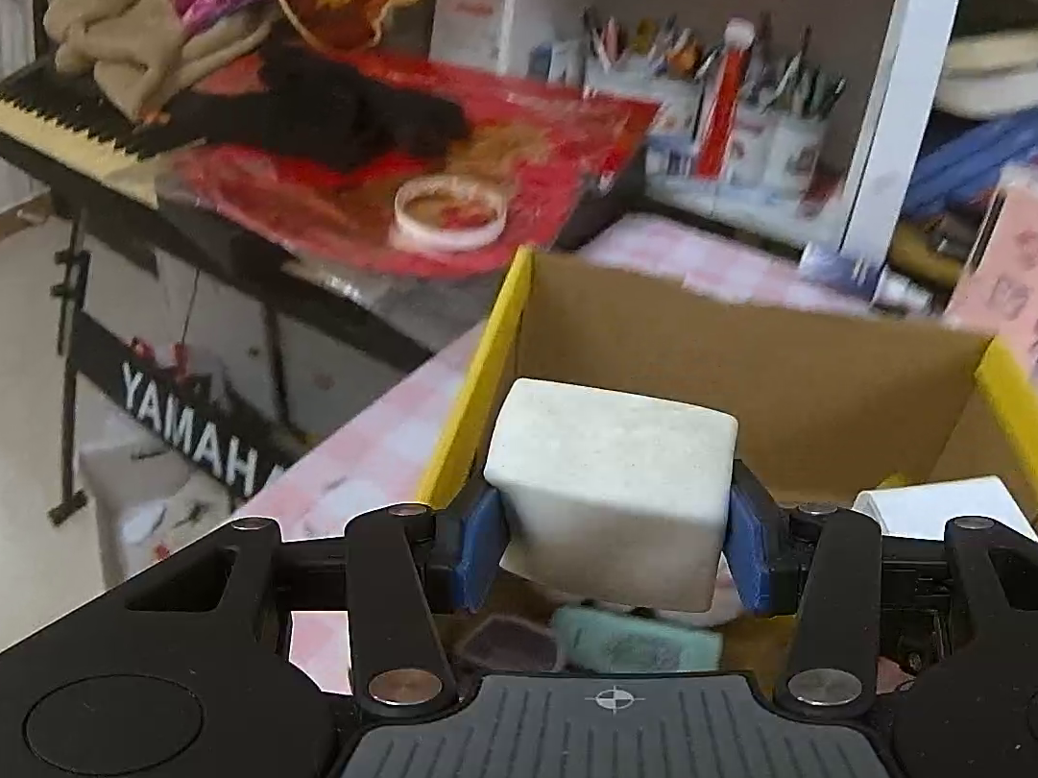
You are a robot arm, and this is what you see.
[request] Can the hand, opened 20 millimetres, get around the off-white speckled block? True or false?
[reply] False.
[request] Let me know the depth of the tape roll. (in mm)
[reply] Roughly 511 millimetres.
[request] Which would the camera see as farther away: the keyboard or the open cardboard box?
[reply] The keyboard.
